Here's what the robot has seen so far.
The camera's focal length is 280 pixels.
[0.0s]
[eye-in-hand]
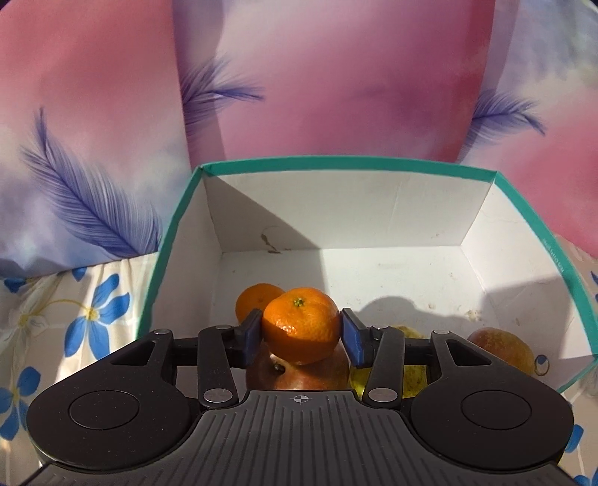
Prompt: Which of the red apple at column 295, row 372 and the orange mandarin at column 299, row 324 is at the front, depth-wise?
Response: the orange mandarin

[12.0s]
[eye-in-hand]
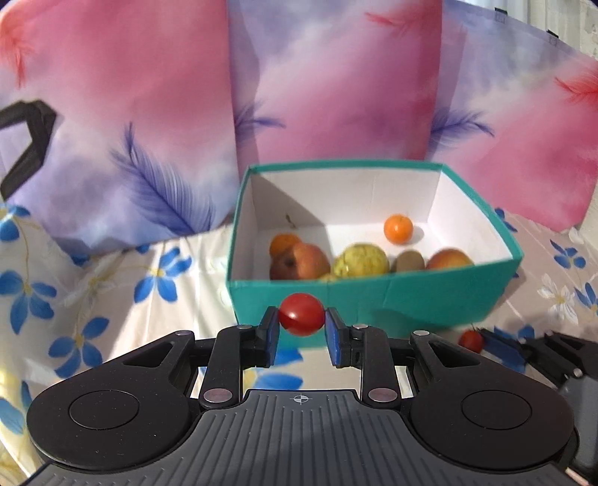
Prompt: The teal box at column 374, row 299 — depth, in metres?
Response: around 0.219 meters

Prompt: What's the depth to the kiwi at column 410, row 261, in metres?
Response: around 0.311 meters

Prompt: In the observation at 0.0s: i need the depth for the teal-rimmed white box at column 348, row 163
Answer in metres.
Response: around 0.219 meters

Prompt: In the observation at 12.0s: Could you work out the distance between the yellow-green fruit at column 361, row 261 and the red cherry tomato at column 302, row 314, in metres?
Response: around 0.174 meters

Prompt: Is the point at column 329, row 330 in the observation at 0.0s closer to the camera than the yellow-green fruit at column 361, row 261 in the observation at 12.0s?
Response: yes

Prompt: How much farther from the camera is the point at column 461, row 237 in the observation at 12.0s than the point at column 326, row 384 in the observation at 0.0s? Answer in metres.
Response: 0.193 meters

